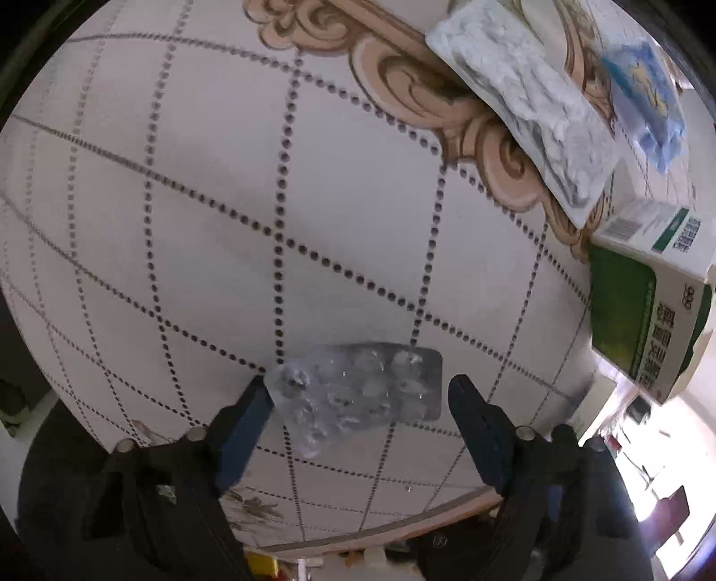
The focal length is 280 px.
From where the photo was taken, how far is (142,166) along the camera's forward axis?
8.2cm

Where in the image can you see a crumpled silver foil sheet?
(528, 102)

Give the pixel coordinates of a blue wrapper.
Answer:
(645, 89)

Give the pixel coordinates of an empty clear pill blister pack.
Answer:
(358, 387)

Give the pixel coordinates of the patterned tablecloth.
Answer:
(224, 200)
